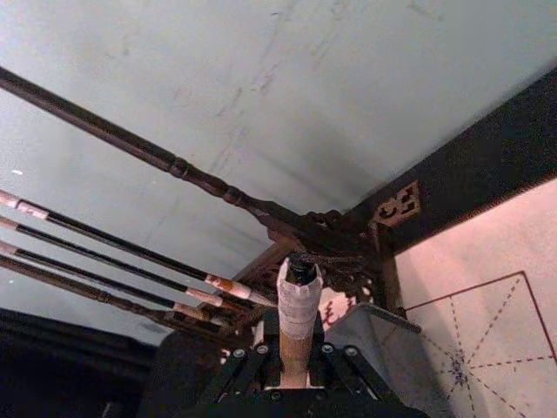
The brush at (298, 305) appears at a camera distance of 121 millimetres.
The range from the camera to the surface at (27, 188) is 458 millimetres.
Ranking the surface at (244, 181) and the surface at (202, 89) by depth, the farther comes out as the surface at (244, 181).
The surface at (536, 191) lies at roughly 221 millimetres from the camera.
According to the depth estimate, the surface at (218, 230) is 490 millimetres from the camera.
